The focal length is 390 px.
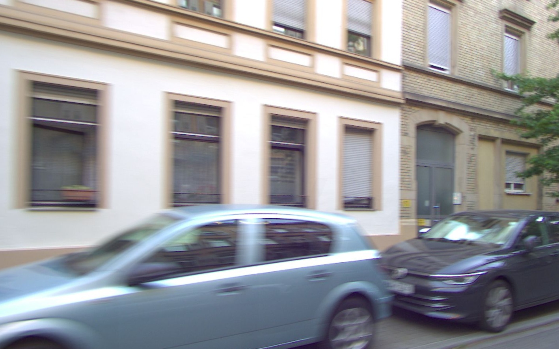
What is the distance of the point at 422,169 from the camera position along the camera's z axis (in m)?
11.4

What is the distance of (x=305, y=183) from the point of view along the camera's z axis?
935 centimetres

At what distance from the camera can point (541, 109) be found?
12143 mm

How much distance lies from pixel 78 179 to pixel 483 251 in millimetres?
7233

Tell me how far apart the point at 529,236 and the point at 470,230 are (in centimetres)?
91

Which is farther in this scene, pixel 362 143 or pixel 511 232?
pixel 362 143

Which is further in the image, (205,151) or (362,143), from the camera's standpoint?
(362,143)

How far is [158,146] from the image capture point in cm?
763

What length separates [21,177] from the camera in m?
6.54

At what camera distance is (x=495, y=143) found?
42.5 feet

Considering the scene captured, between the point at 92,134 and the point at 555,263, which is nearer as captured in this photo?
the point at 555,263

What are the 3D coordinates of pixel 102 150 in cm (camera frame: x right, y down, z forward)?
(-319, -41, 715)

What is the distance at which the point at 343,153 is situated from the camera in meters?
10.0

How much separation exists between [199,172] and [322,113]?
3266mm

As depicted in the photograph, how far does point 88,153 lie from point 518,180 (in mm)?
14180

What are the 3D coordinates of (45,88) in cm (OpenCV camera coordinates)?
(-402, -141, 691)

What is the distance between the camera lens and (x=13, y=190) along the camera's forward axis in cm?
644

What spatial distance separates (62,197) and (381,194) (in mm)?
7464

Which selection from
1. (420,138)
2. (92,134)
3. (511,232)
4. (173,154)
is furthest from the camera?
(420,138)

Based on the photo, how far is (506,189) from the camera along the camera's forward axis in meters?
13.8

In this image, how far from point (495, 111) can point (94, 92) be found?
39.0 feet

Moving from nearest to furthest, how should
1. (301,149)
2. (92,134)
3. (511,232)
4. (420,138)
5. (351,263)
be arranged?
(351,263), (511,232), (92,134), (301,149), (420,138)

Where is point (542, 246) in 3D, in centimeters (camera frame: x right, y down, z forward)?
(368, 96, 527)
